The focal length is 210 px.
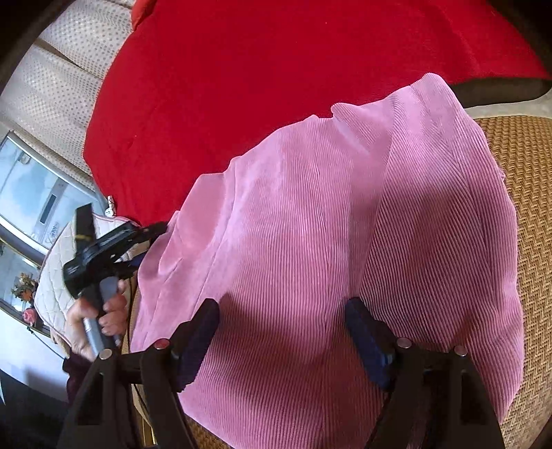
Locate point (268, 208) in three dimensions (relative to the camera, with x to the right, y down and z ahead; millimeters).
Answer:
(-9, -26, 168)

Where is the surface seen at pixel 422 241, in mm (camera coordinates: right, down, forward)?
(82, 1, 102)

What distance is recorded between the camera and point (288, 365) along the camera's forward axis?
110 millimetres

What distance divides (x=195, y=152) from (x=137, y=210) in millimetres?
322

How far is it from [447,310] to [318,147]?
16.0 centimetres

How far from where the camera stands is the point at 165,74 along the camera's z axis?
27.1cm

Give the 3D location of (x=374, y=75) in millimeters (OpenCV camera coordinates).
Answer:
(117, -204, 184)

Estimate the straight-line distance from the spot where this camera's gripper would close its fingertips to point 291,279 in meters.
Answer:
0.01

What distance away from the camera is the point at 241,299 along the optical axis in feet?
0.46

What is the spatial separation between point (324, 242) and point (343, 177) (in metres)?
0.06

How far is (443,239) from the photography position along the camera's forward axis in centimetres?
9.1

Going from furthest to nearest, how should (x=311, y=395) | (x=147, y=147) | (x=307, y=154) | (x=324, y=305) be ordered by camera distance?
(x=147, y=147) → (x=307, y=154) → (x=324, y=305) → (x=311, y=395)

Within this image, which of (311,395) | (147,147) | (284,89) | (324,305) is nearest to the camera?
(311,395)

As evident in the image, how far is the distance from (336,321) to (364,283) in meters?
0.03

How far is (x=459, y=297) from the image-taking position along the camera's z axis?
0.07 meters

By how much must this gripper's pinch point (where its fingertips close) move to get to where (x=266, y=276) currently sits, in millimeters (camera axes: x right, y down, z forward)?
(-10, -13, 13)

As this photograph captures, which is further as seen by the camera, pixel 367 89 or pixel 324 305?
pixel 367 89

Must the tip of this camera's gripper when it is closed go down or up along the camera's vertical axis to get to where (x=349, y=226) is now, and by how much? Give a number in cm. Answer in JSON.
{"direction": "up", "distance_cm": 4.6}

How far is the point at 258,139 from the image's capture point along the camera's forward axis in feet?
0.96

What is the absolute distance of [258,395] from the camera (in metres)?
0.10

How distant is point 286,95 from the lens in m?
0.24

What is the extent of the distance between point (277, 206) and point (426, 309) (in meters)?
0.13

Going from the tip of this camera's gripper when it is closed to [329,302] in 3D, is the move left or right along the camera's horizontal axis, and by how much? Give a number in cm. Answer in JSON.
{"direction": "right", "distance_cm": 3.0}

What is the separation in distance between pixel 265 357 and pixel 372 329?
0.213 feet

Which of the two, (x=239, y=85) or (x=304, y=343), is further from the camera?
(x=239, y=85)

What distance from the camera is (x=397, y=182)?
0.401 feet

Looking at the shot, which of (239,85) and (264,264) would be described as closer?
(264,264)
